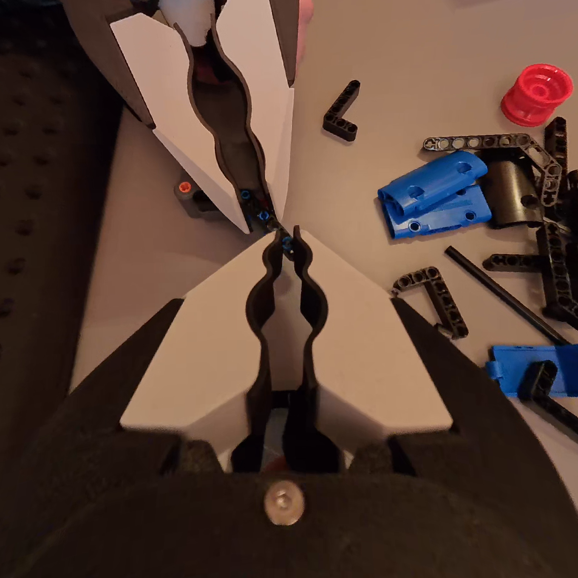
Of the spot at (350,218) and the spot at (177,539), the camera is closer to the spot at (177,539).
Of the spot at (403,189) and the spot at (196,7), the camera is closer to the spot at (196,7).
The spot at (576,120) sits 21.3 cm from the camera.
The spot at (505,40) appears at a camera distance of 23.3 cm.
